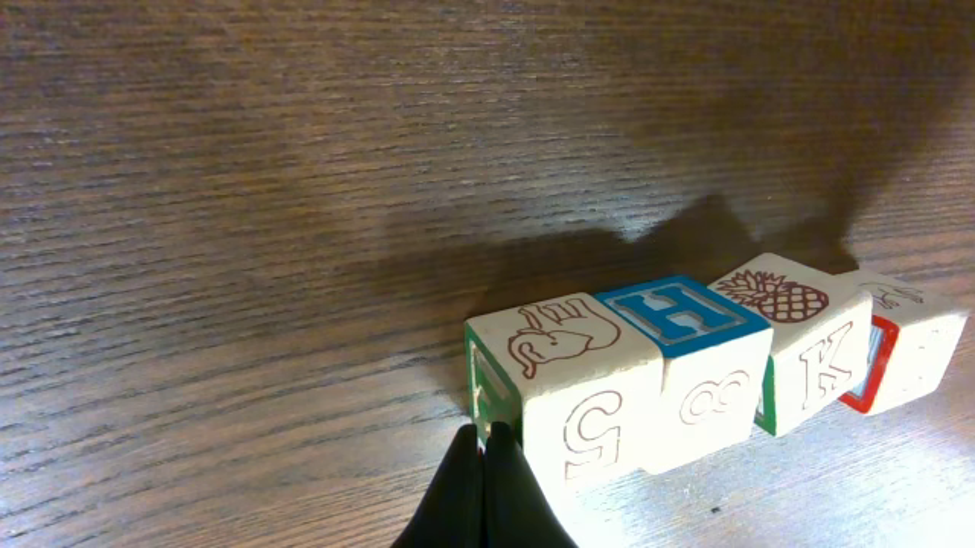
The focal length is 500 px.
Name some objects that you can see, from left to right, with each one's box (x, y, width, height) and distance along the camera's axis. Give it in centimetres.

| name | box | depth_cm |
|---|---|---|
| wooden alphabet block | [466, 294, 197, 198] | 8.7 |
| wooden alphabet block | [596, 277, 176, 196] | 9.8 |
| wooden alphabet block | [710, 253, 161, 184] | 11.1 |
| wooden alphabet block | [836, 269, 131, 145] | 12.7 |

